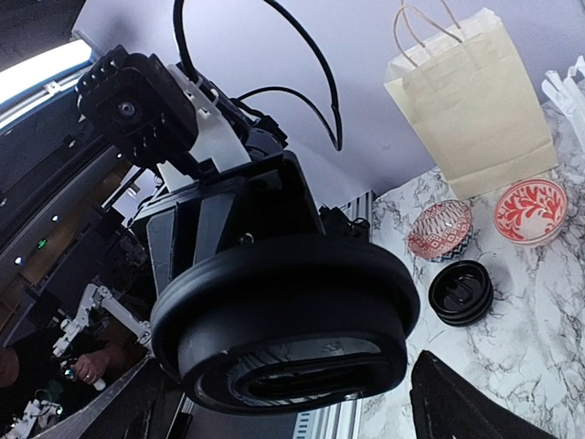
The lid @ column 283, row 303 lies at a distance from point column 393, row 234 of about 23.5 inches.
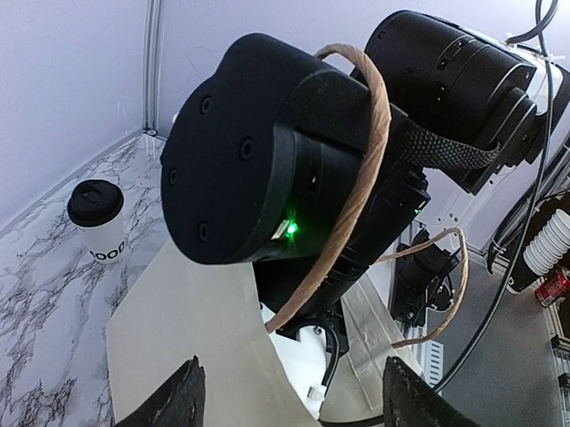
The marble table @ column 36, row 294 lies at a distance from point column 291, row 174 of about 19.9 inches.
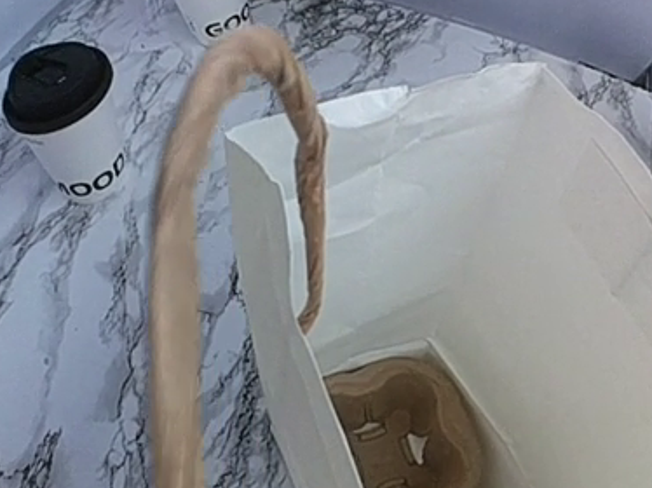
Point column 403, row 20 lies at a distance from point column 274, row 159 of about 21.1 inches.
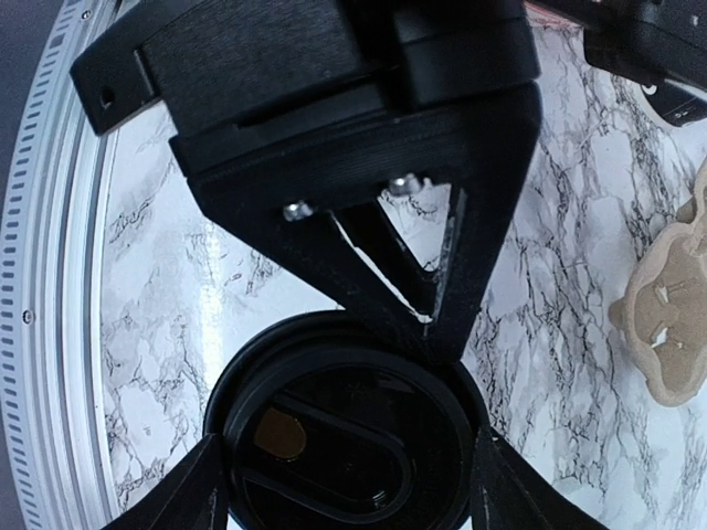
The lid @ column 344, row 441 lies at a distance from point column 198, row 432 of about 6.1 inches.
